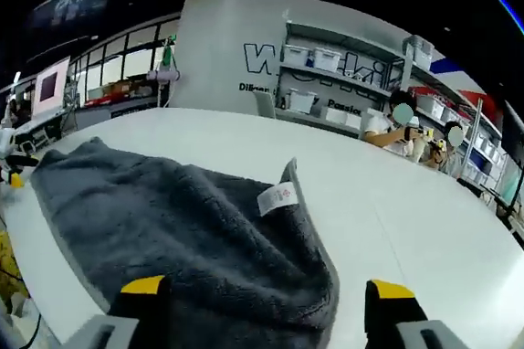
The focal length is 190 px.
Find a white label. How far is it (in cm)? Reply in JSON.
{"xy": [277, 198], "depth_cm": 21.6}
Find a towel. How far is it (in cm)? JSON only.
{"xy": [176, 237], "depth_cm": 18.8}
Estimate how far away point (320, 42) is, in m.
1.968
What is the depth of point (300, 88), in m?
2.350
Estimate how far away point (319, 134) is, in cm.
88.7
